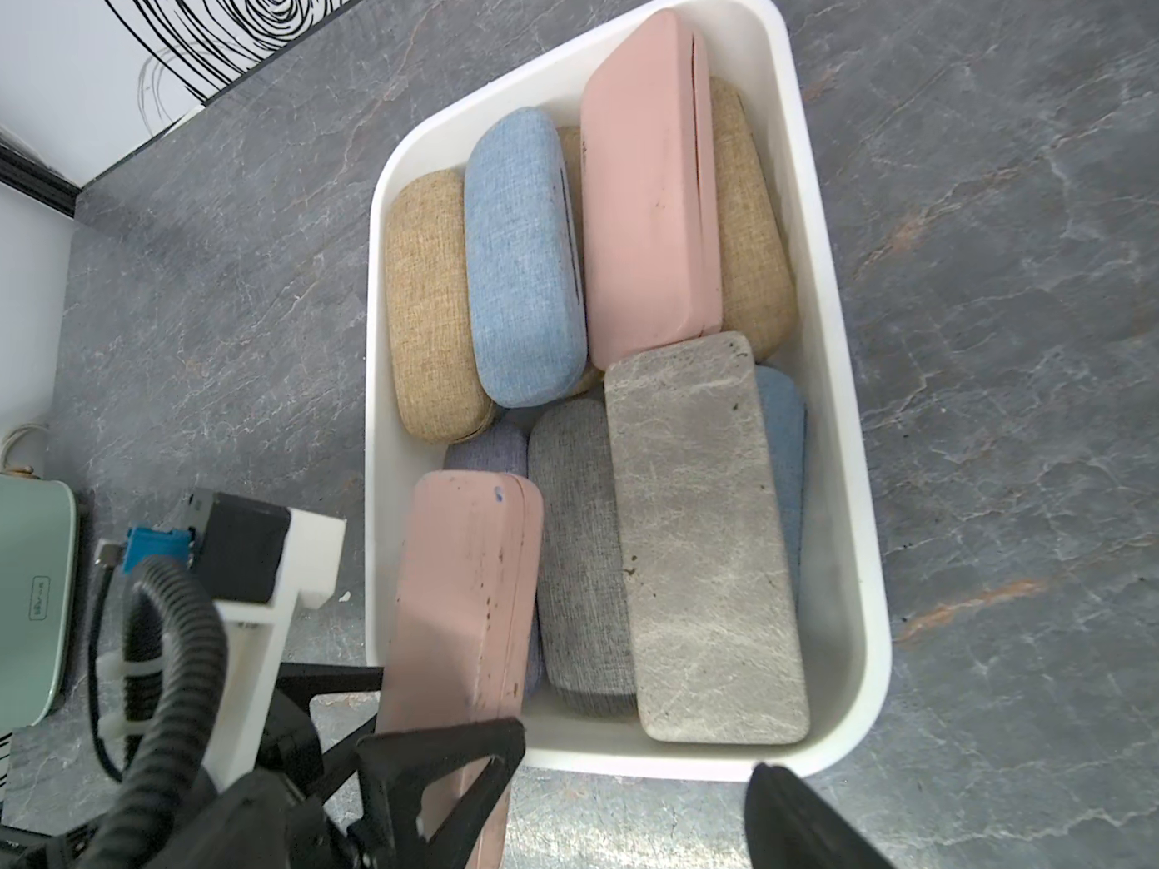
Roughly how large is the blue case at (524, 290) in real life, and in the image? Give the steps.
Physical size ≈ 15.7 cm
Edges: (505, 116), (537, 405)
Size in pixels = √((537 - 505)² + (405 - 116)²) = 291 px
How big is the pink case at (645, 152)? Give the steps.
Physical size ≈ 16.5 cm
Edges: (639, 26), (656, 347)
Size in pixels = √((656 - 639)² + (347 - 26)²) = 321 px
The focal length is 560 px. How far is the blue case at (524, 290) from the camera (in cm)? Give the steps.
Distance = focal length × physical size / size in pixels = 560 × 15.7 / 291 = 30.2 cm
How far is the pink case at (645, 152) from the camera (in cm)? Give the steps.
Distance = focal length × physical size / size in pixels = 560 × 16.5 / 321 = 28.8 cm
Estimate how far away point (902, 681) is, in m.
0.258
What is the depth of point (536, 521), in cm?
24.3
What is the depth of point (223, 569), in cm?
17.4
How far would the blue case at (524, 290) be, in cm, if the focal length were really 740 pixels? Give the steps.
Distance = focal length × physical size / size in pixels = 740 × 15.7 / 291 = 39.9 cm
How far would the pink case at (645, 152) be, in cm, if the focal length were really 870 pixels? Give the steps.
Distance = focal length × physical size / size in pixels = 870 × 16.5 / 321 = 44.7 cm
